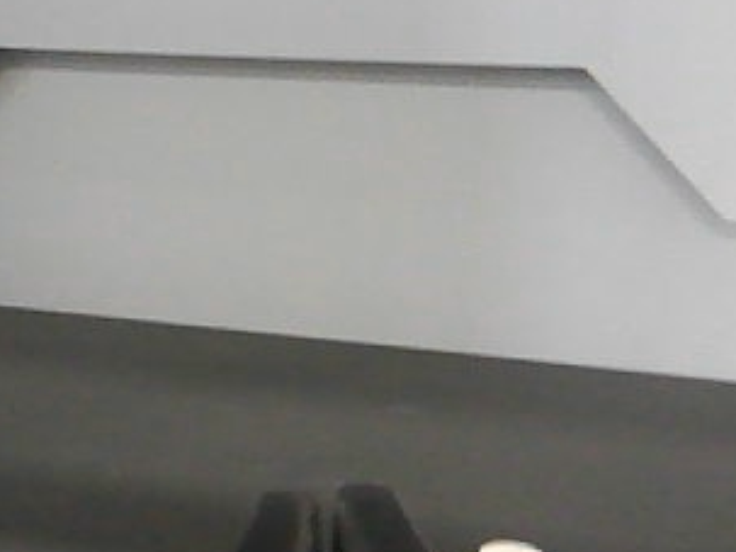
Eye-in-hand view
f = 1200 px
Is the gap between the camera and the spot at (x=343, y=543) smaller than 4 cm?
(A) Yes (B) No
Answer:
(B)
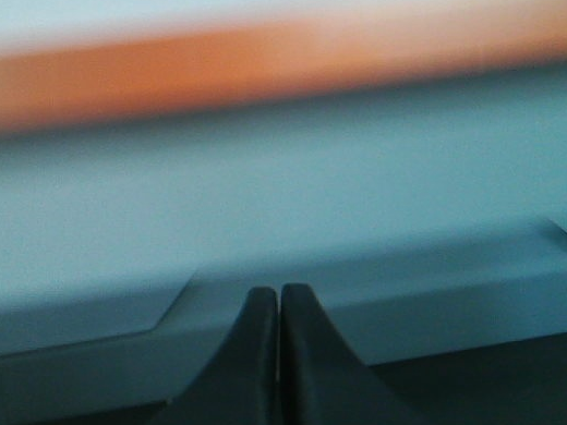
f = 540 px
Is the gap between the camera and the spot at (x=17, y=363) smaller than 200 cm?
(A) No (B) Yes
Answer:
(B)
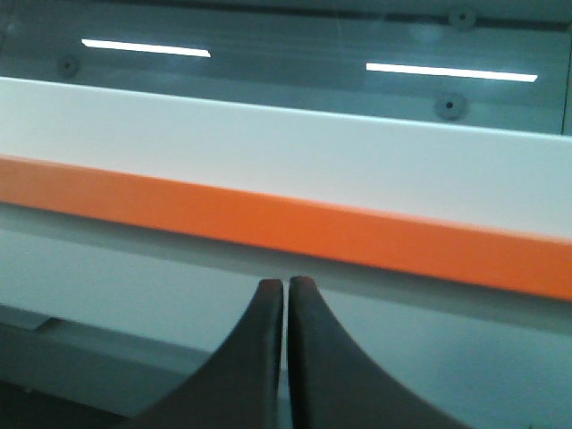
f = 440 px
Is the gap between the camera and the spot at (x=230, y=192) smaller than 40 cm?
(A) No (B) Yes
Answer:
(B)
